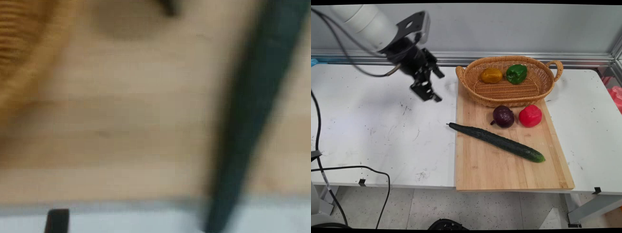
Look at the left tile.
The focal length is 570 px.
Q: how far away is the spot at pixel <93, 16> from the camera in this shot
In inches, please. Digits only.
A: 15.8
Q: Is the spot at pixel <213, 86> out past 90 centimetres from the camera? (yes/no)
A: No.
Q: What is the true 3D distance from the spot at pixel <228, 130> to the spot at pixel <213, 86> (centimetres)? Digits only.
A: 3.4
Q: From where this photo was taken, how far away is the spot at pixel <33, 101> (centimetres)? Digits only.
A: 39.1
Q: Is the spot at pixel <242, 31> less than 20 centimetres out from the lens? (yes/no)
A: No.
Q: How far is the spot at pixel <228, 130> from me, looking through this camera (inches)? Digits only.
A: 14.8
